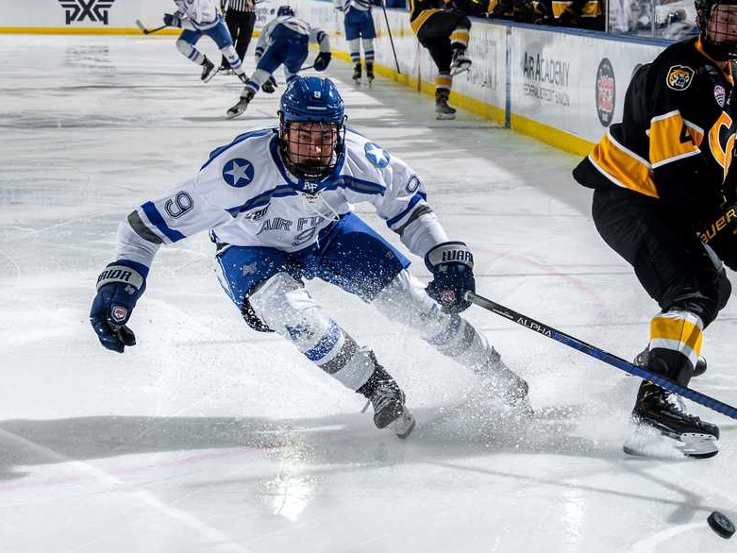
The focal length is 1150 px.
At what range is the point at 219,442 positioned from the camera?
2.88 m

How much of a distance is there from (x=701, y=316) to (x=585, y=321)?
4.17ft

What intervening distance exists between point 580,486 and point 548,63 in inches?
238

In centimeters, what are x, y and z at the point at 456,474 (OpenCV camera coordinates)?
(20, 45, 263)

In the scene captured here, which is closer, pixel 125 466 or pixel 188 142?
pixel 125 466

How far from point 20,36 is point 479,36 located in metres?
13.9

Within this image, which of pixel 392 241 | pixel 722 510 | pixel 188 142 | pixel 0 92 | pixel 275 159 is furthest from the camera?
pixel 0 92

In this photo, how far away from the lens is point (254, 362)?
3.52 metres

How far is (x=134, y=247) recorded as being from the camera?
9.29ft

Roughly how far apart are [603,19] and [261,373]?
545 cm

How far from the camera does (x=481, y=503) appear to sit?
2459mm

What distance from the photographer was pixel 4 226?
5.49 metres

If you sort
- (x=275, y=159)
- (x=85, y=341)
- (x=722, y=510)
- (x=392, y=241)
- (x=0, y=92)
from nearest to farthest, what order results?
(x=722, y=510) → (x=275, y=159) → (x=85, y=341) → (x=392, y=241) → (x=0, y=92)

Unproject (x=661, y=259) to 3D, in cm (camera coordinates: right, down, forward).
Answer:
(70, -4, 270)

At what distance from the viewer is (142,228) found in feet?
9.29

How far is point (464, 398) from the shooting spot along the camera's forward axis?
313 centimetres

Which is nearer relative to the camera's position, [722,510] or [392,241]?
[722,510]

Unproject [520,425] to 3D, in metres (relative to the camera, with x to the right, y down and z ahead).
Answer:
(0.39, 0.38, 2.94)

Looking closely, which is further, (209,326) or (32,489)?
(209,326)

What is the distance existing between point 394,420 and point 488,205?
3331mm

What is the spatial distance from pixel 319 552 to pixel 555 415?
1.00 m

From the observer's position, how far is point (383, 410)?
110 inches

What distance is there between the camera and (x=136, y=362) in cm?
354
